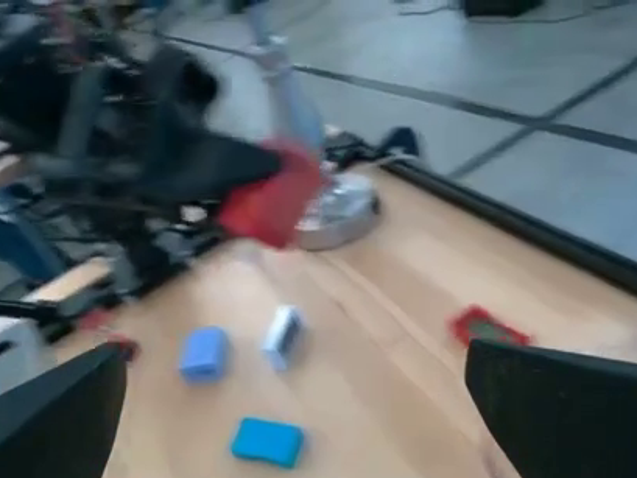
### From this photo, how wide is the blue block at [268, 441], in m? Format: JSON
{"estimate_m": 0.034}

